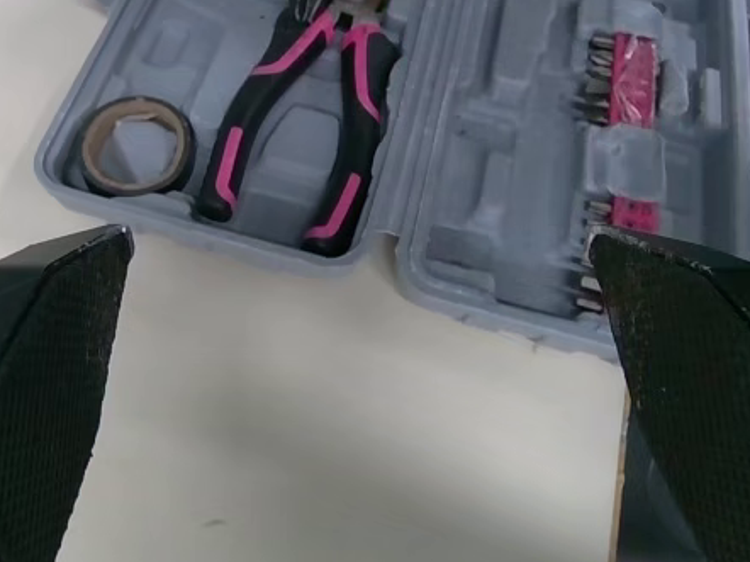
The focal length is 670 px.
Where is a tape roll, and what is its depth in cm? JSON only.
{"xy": [126, 111], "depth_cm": 24.7}
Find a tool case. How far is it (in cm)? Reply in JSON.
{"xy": [489, 167], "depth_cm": 24.7}
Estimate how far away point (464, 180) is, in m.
0.243
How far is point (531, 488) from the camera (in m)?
0.203
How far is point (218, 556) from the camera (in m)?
0.190
